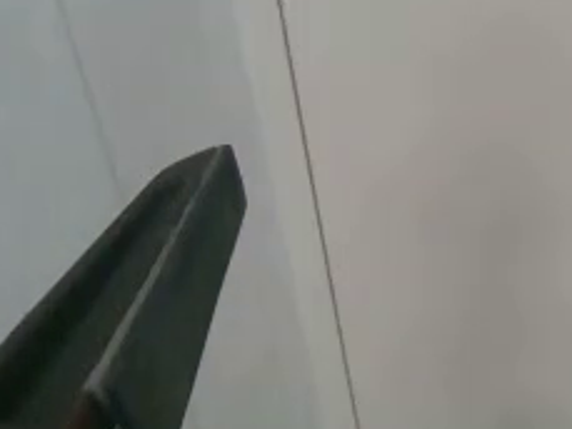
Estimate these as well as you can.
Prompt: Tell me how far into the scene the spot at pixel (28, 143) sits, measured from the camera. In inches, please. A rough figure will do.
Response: I'd say 18 inches.

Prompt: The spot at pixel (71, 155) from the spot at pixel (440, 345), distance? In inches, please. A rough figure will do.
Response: About 16 inches.

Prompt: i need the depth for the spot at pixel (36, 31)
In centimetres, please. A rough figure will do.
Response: Roughly 47 centimetres from the viewpoint.

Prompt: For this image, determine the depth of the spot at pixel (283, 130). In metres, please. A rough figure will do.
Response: The spot at pixel (283, 130) sits about 0.70 metres away.

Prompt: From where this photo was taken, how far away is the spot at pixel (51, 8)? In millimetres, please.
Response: Roughly 481 millimetres from the viewpoint.

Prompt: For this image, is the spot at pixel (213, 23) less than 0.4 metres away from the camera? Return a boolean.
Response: false

